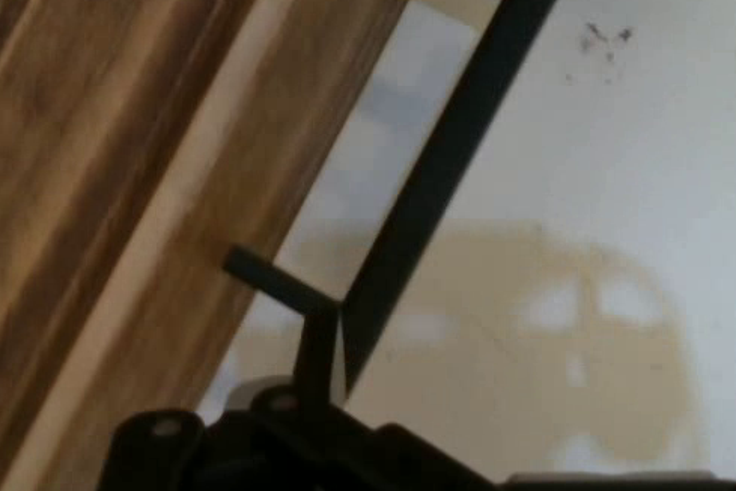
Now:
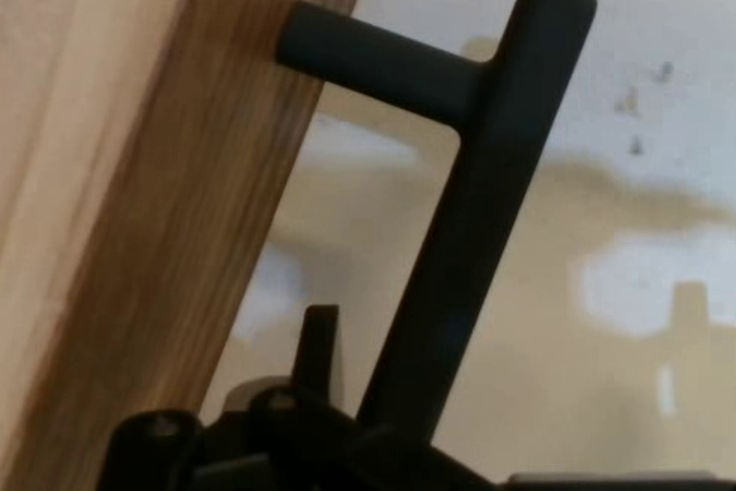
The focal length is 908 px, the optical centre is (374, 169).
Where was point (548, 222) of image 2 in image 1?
[731, 162]
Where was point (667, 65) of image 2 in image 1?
out of view
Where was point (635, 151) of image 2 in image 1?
out of view
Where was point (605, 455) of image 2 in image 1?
out of view
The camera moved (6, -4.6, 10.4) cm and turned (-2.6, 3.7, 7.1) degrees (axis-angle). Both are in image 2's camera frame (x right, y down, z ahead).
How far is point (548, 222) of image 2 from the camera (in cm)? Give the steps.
In image 1: (731, 162)
Lens distortion: small
Without the rotation = (731, 162) rotated by (2.6, -3.7, -7.1) degrees = (660, 82)
Shift in y = 82 − 222 = -140 px
Pixels from centre = 82 − 169 = -87 px
Depth = (focal length × move down − pixels from centre × move ahead) / shift = (908 × (-4.6) − (-87) × 10.4) / (-140) = (-4176.8 − (-904.8)) / (-140) = -3272 / (-140) = 23.4 cm
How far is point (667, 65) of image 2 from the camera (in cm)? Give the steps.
In image 1: out of view, so can't triangulate
Depth by eye ≈ 23.1 cm
